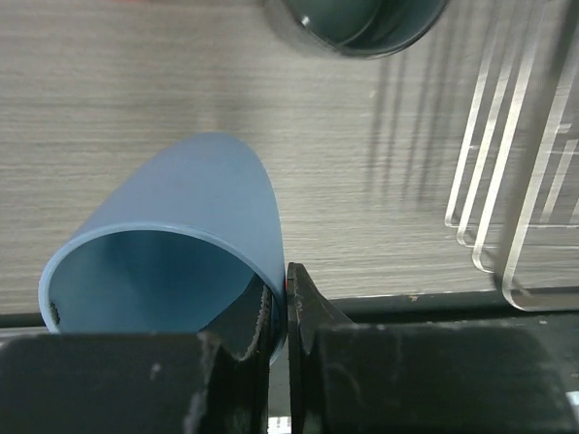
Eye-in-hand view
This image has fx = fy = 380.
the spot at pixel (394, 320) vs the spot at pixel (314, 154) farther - the spot at pixel (394, 320)
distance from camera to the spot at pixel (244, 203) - 12.9 cm
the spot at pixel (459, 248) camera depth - 33.7 cm
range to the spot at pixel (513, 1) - 26.7 cm
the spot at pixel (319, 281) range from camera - 32.7 cm
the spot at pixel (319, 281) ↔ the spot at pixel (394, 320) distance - 9.3 cm
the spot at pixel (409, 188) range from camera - 30.8 cm
